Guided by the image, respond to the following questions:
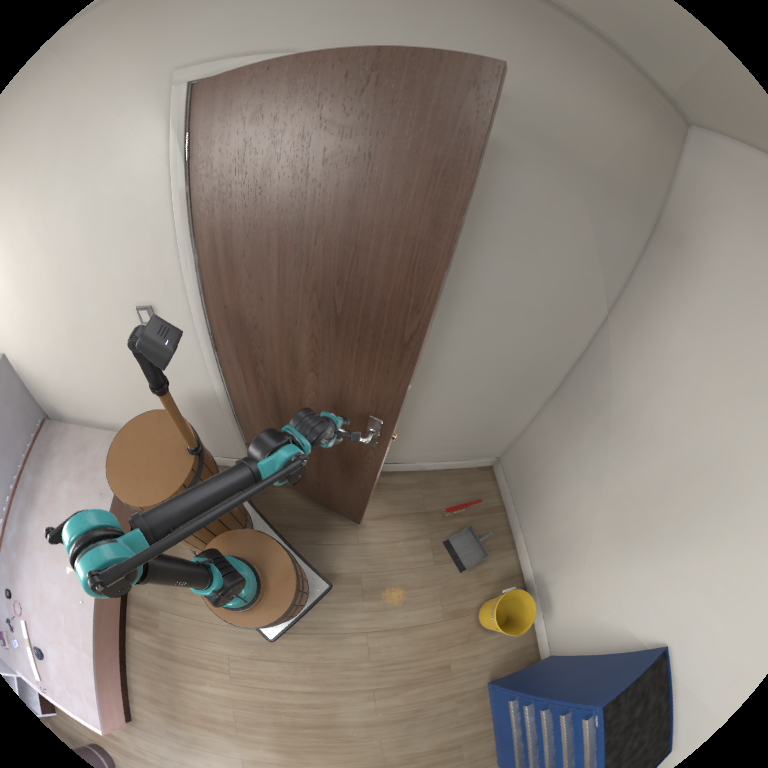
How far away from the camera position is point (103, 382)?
1.051m

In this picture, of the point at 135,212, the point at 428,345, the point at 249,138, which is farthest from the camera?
the point at 428,345

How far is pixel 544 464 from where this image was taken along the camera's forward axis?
1.524m

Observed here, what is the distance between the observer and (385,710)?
828 millimetres

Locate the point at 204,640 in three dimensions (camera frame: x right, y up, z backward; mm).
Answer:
(-980, -1400, -914)

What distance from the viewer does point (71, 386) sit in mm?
1020

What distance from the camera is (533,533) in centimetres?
151.1

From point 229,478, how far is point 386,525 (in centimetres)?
144.2

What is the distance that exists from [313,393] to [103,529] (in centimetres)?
73.9

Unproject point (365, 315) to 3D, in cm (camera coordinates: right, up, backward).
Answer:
(-4.2, 15.6, -64.8)

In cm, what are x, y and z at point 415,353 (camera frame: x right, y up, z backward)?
(7.2, 7.0, -65.8)

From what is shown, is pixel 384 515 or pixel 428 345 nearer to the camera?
pixel 428 345

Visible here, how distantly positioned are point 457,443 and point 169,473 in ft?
5.131

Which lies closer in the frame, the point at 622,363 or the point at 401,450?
the point at 622,363

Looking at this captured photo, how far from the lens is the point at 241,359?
0.996m

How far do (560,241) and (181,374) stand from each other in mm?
1662

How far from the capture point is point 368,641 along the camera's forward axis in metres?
1.133

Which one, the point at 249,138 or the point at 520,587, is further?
the point at 520,587

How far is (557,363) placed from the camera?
1315 millimetres

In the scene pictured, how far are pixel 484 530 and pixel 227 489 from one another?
5.864ft

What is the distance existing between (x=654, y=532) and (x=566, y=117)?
1.563 m

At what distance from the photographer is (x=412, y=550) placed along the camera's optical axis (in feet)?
5.118

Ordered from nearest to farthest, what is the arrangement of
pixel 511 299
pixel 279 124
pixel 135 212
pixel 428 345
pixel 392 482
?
pixel 279 124 < pixel 135 212 < pixel 511 299 < pixel 428 345 < pixel 392 482
